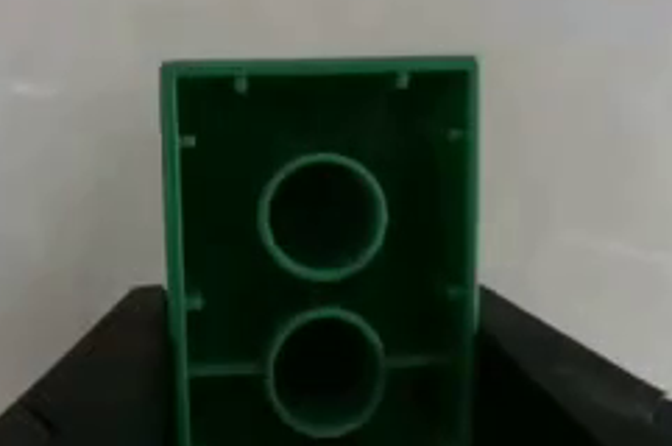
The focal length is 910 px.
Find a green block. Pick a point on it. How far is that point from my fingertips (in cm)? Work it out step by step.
Where the fingertips would meet: pixel (333, 334), depth ~ 10.9 cm
Green block: pixel (322, 411), depth ~ 8.8 cm
Forward = object depth - fingertip depth = 8.8 - 10.9 = -2.1 cm
Right of the fingertips ~ -0.3 cm
Down from the fingertips ~ 0.4 cm
Distance = sqrt(forward**2 + right**2 + down**2) = sqrt((-2.1)**2 + (-0.3)**2 + 0.4**2) = 2.2 cm
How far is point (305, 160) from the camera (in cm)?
8.5
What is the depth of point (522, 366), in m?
0.082
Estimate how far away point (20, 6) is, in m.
0.132
